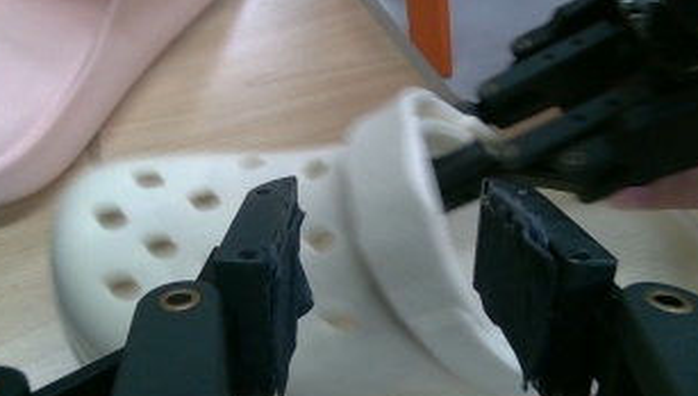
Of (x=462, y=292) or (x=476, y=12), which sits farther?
(x=476, y=12)

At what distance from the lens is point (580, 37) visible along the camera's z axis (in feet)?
0.59

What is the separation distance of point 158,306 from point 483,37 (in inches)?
12.26

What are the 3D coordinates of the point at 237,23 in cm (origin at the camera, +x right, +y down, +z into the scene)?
(-7.0, -10.9, 31.1)

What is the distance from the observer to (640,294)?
72 mm

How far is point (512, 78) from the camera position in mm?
188

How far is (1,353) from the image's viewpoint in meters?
0.19

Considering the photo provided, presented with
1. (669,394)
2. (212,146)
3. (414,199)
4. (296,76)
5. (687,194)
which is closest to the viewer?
(669,394)

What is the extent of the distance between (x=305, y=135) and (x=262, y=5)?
0.11 meters

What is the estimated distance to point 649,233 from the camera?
0.23 metres

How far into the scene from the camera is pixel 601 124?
150mm

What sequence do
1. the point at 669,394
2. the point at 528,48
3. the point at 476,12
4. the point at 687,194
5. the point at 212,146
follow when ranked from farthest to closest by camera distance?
1. the point at 476,12
2. the point at 212,146
3. the point at 528,48
4. the point at 687,194
5. the point at 669,394

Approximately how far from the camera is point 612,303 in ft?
0.24

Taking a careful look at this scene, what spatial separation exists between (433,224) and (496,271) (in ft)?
0.12

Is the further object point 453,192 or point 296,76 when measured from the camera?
point 296,76

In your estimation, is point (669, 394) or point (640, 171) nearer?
point (669, 394)

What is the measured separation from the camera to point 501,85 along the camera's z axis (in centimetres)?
19.0

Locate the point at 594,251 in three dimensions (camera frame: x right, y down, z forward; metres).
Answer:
(0.038, 0.008, 0.077)

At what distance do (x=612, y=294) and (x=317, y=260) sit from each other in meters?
0.09

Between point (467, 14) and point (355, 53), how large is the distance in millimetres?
88

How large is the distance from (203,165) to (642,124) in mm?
140

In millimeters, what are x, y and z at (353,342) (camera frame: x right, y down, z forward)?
(1, 44, 149)

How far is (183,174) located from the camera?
6.90 inches
